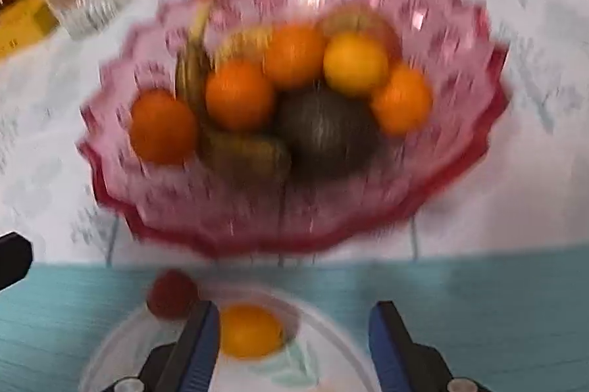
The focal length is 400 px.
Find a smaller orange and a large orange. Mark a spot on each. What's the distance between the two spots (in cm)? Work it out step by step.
Smaller orange: at (399, 104), depth ≈ 21.2 cm
Large orange: at (239, 93), depth ≈ 22.1 cm
Difference across the image ≈ 9.0 cm
Depth difference = 22.1 - 21.2 = 0.9 cm
Total distance = sqrt(difference across the image^2 + depth difference^2) = sqrt(9.0^2 + 0.9^2) = 9.0 cm
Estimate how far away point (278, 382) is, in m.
0.206
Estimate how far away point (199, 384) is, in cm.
9.1
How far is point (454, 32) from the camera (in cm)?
23.6
